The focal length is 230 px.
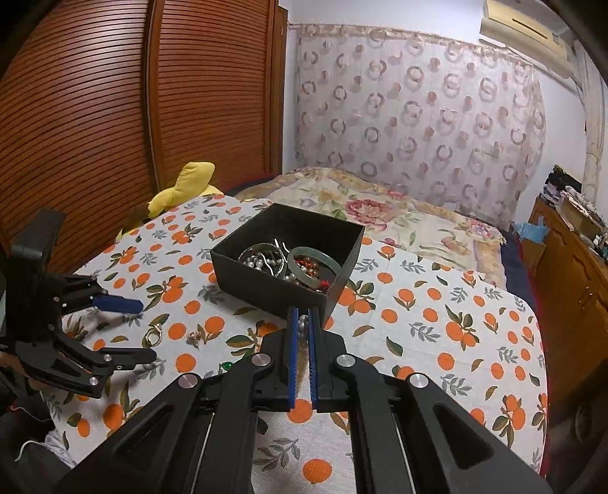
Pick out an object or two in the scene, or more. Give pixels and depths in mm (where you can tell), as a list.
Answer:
- box (266,289): 215 mm
- green bangle (314,266)
- bed (399,220): 1041 mm

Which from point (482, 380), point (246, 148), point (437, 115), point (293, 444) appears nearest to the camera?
point (293, 444)

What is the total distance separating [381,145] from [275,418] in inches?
82.98

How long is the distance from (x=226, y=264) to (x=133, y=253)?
216 millimetres

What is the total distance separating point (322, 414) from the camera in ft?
0.51

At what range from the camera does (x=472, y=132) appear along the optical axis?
51.88 inches

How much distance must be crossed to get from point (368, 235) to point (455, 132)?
1.44 metres

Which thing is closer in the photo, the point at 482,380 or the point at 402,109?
the point at 482,380

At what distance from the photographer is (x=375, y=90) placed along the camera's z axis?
155.8 cm

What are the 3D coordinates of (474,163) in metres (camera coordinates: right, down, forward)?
(1.425, -0.772, 1.437)

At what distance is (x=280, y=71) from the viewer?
1.61m

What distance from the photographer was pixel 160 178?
2.492 feet

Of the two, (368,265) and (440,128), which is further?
(440,128)

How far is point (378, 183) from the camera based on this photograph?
2.01 metres

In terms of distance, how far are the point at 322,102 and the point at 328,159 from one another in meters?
0.58

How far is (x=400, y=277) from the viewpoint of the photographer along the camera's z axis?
11.39 inches

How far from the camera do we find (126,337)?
19.2 centimetres

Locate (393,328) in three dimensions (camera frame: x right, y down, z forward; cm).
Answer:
(9.5, 7.6, 22.5)
